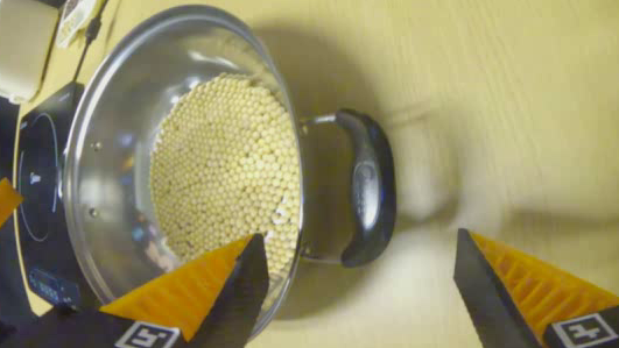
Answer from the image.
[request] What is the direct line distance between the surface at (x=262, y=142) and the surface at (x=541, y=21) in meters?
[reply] about 0.211 m
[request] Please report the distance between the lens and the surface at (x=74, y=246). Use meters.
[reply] about 0.312 m
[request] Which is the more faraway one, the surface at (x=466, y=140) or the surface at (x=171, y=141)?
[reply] the surface at (x=171, y=141)
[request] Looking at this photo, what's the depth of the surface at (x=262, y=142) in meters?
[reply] about 0.271 m
